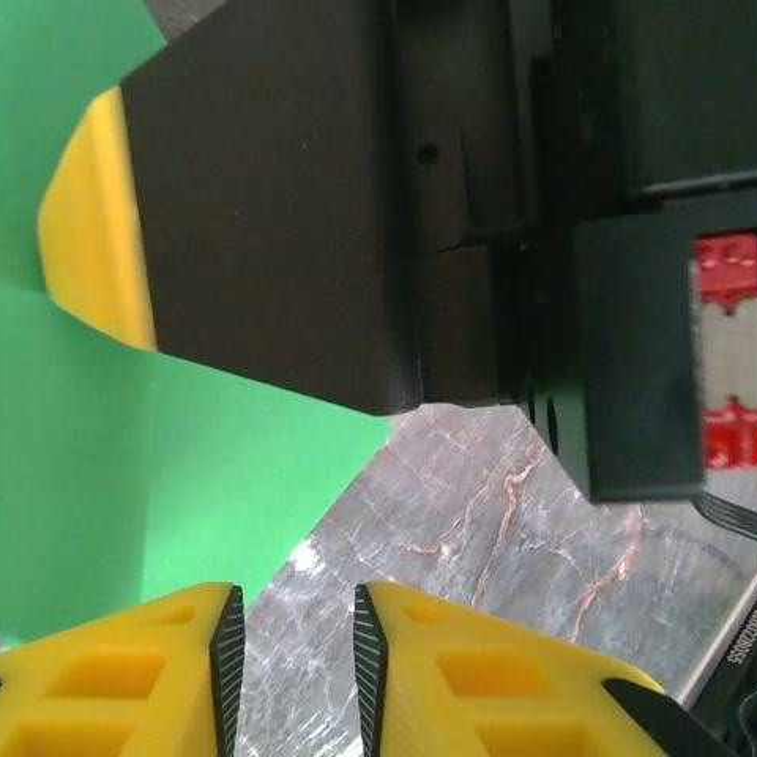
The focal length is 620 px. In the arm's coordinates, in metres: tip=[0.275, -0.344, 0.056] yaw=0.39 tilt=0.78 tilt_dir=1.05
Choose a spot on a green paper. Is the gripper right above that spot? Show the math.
Green paper: pixel (71, 477)
Going straight down, the gripper lands at: (171, 547)
Offset right in the image ≈ -0.021 m
Offset up in the image ≈ 0.016 m
Image right, in the arm's axes = (cos(yaw), sin(yaw)) = (cos(0.39), sin(0.39)) = (0.925, 0.380)
Image up, in the arm's axes = (-sin(yaw), cos(yaw)) = (-0.380, 0.925)
Move = offset right * image right + offset up * image up = -0.021 * (0.925, 0.380) + 0.016 * (-0.380, 0.925) = (-0.026, 0.007) m
Target = tip + move = (0.275, -0.344) + (-0.026, 0.007) = (0.249, -0.337) m
Distance to move = sqrt((-0.026)^2 + 0.007^2) = 0.027 m
Lined up (within 0.02 m)? 0.027 >= 0.02, so no
